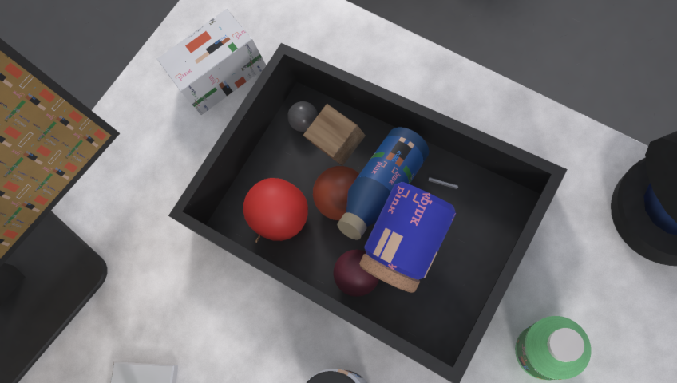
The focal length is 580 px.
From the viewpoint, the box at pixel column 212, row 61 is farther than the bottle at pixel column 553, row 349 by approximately 22.3 cm.
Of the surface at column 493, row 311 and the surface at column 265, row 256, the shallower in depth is the surface at column 493, row 311.
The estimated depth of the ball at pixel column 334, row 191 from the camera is 68.0 cm.
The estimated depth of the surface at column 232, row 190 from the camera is 77.3 cm.
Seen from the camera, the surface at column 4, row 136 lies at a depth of 60.5 cm.
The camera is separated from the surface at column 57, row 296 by 75.7 cm.
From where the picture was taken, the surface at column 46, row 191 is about 69.8 cm away.
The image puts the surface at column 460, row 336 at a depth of 67.0 cm.
